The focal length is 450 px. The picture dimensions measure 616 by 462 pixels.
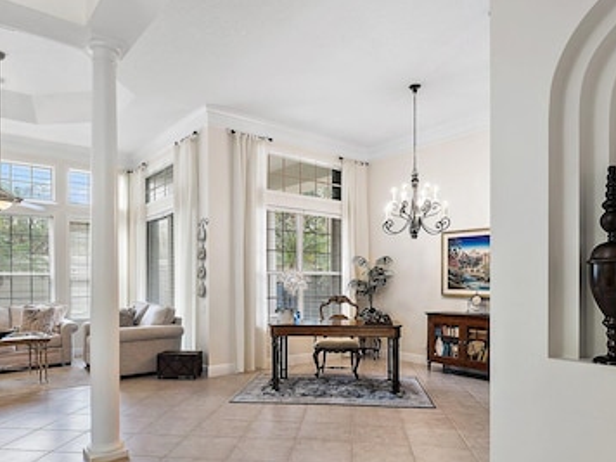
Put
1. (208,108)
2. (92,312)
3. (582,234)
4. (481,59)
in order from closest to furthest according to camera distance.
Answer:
(582,234) < (92,312) < (481,59) < (208,108)

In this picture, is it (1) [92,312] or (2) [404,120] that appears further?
(2) [404,120]

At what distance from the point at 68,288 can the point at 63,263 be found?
1.32 feet

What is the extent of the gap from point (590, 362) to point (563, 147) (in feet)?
3.07

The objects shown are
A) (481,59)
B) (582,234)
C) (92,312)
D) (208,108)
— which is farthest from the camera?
(208,108)

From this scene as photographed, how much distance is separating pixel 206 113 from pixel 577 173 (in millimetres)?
4702

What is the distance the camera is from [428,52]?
4.41 m

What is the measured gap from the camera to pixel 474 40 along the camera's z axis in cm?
417

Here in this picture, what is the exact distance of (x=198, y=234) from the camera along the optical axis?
5.98m

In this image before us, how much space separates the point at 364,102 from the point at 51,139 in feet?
15.7

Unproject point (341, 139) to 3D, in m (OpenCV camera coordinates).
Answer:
(0.51, -1.34, 6.99)

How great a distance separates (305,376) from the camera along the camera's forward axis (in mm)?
5564

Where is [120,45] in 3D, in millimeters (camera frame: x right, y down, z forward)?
(-1333, -1289, 3344)

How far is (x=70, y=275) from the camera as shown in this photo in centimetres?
731

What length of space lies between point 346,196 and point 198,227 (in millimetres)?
2421

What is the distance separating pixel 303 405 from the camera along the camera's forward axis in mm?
4198

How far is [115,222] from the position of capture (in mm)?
3168

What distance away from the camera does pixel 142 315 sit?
6.51m

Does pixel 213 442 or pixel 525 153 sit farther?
pixel 213 442

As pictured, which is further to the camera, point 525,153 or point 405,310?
point 405,310

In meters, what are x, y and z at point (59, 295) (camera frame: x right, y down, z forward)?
(-4.01, 1.06, 7.15)

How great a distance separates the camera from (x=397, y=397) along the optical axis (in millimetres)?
4479

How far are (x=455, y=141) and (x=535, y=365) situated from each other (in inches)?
192
